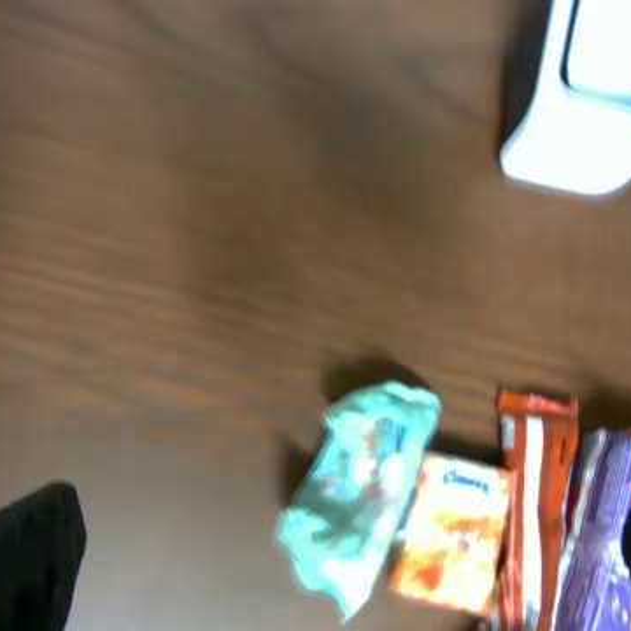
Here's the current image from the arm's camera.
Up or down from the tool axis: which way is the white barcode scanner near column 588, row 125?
Up.
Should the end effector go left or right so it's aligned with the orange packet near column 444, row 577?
Right.
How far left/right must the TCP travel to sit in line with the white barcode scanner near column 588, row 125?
13.6 cm to the right.
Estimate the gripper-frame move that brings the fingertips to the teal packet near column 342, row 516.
0.3 cm to the left, 13.6 cm down, 13.5 cm forward.
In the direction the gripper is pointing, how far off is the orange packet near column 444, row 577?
12.8 cm.
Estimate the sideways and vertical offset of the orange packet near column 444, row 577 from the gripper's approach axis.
4.8 cm to the right, 17.1 cm down.
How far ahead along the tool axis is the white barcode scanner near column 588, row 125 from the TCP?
26.9 cm.
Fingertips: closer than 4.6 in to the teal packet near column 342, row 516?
No.
